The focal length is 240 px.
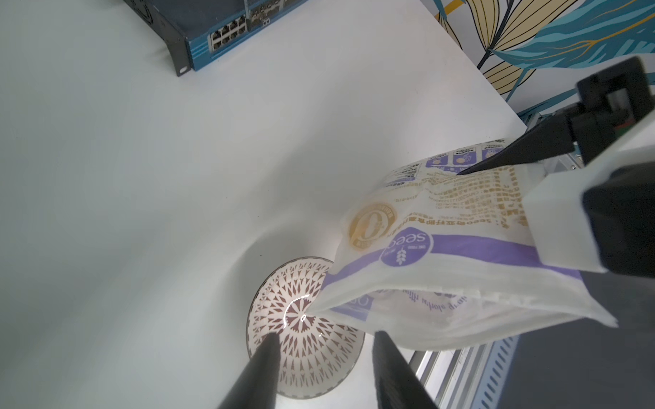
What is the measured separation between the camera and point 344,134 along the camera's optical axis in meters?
0.358

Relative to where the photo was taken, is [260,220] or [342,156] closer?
[260,220]

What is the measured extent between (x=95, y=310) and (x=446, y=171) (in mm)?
332

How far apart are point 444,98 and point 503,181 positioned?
357 mm

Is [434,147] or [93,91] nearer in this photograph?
[93,91]

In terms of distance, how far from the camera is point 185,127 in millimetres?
285

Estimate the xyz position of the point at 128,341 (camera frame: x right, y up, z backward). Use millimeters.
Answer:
(-185, -119, -222)

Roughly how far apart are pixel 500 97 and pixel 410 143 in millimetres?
278

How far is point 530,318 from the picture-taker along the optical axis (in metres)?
0.107

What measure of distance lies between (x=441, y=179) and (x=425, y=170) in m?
0.025

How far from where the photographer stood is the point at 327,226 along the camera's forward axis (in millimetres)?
315

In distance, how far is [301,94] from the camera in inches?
13.75

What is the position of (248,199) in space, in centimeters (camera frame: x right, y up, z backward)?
(-9.5, 0.6, -28.9)

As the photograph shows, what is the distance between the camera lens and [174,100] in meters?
0.288

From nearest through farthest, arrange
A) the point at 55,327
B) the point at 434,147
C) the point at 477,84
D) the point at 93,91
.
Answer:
the point at 55,327
the point at 93,91
the point at 434,147
the point at 477,84

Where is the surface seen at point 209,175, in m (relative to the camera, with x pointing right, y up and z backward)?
(-0.138, 0.031, -0.281)

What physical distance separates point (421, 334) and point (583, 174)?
100 mm

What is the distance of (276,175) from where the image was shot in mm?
308

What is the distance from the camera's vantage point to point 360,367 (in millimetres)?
285

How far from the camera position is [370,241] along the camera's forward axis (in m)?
0.166

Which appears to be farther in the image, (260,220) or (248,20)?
(248,20)

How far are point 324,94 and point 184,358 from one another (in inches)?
13.76

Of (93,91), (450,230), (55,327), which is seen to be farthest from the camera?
(93,91)
